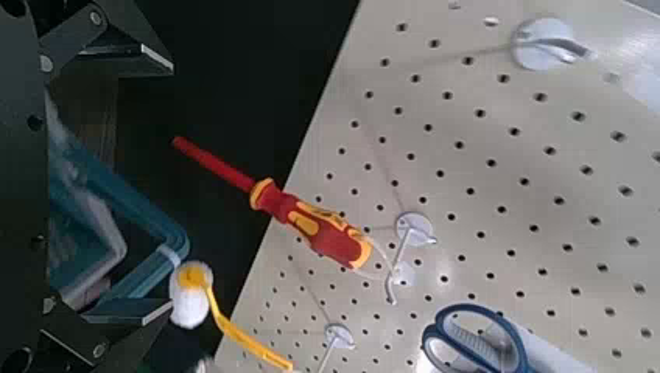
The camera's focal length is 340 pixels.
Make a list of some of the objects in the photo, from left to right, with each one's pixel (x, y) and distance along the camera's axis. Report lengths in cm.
- yellow brush: [192, 296], 34.5 cm
- red yellow screwdriver: [327, 233], 24.1 cm
- white pegboard hook: [337, 334], 39.3 cm
- white pegboard hook: [413, 229], 31.1 cm
- white pegboard: [539, 191], 26.4 cm
- white pegboard hook: [539, 44], 22.6 cm

